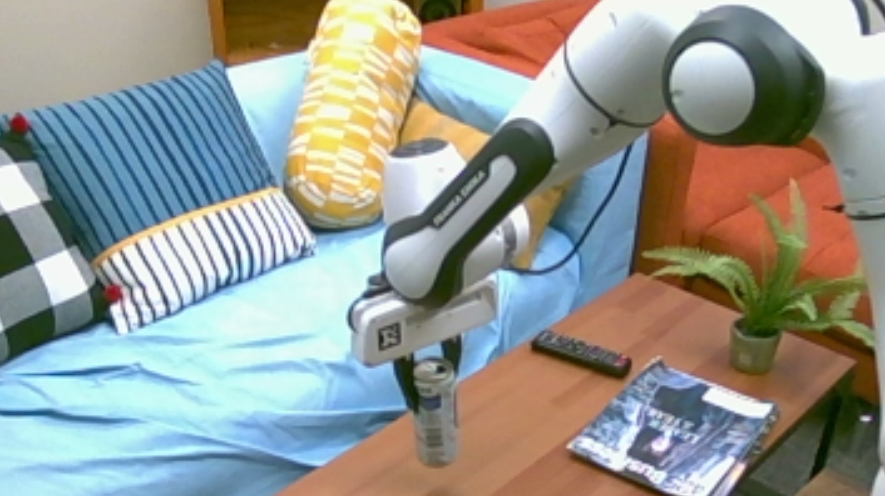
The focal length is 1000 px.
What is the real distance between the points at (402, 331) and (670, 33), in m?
0.506
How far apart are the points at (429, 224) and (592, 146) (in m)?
0.181
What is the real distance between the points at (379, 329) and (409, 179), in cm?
18.6
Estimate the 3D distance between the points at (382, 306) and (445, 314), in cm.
9.0
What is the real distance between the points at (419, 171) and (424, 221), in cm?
11.3
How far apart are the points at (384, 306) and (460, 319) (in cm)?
11.3
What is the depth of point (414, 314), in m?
1.198
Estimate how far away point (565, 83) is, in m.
0.882
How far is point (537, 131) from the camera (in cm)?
89.5
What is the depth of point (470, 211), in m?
0.955
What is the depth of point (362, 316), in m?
1.166
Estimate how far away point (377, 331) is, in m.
1.174
